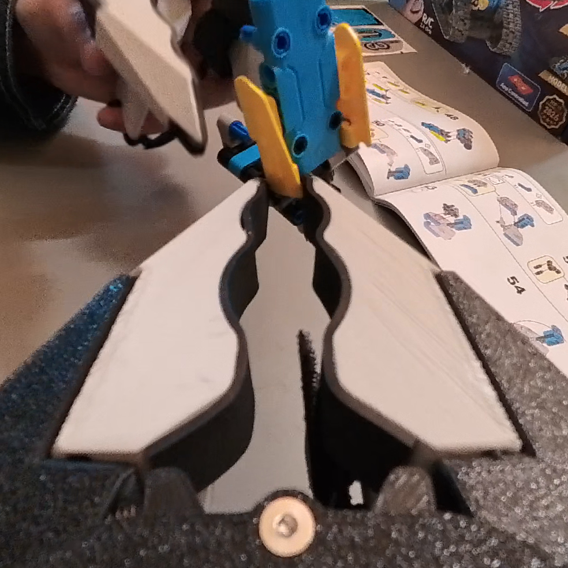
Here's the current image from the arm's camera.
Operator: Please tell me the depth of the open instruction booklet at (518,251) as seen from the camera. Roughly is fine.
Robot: 31 cm.
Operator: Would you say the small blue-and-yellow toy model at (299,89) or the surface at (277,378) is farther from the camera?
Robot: The surface at (277,378).
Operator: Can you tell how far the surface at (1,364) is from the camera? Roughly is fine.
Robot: 23 cm.
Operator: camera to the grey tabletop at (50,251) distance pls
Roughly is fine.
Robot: 27 cm.
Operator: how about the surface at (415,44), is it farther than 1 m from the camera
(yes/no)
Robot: No.
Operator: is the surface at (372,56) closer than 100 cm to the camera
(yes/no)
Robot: Yes.
